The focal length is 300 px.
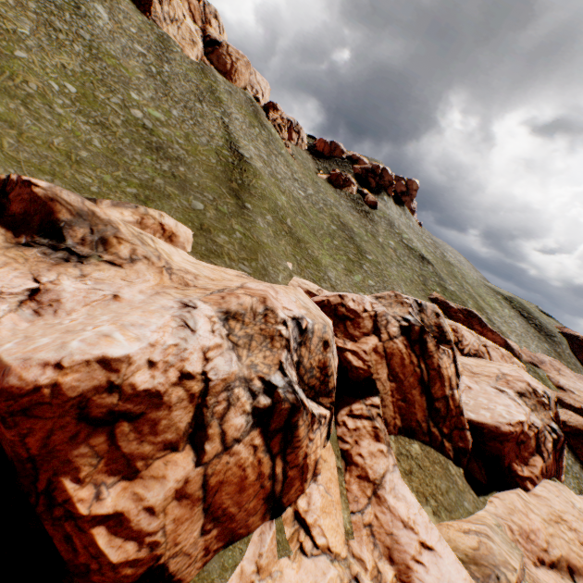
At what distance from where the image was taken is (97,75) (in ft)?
97.6

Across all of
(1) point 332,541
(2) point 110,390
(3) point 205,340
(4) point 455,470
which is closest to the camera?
(2) point 110,390

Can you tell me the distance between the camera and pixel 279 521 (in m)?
13.5

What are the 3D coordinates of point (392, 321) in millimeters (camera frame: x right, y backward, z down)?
(8107, -23714, 2389)

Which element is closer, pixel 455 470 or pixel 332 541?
pixel 332 541

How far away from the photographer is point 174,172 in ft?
94.1

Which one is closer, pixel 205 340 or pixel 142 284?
pixel 205 340

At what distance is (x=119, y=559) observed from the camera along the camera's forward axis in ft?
27.0

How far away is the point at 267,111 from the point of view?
2460 inches

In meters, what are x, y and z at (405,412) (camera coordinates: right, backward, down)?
(8.55, -22.17, 9.01)

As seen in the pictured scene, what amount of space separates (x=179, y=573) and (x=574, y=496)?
3160 centimetres

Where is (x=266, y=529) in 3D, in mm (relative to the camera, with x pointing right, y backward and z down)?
(-1060, -12809, 10295)

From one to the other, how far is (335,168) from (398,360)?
56.2 m

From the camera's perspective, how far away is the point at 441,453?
22.7 metres

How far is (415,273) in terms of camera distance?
53160 mm

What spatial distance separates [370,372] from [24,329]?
1897 centimetres

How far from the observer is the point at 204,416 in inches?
406

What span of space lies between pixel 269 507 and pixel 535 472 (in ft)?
81.0

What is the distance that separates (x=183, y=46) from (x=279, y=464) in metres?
63.3

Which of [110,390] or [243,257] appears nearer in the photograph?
[110,390]

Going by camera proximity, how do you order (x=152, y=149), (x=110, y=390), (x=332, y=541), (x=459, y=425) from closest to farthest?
(x=110, y=390) < (x=332, y=541) < (x=459, y=425) < (x=152, y=149)

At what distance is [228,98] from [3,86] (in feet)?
113

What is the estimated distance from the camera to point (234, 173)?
35188 mm
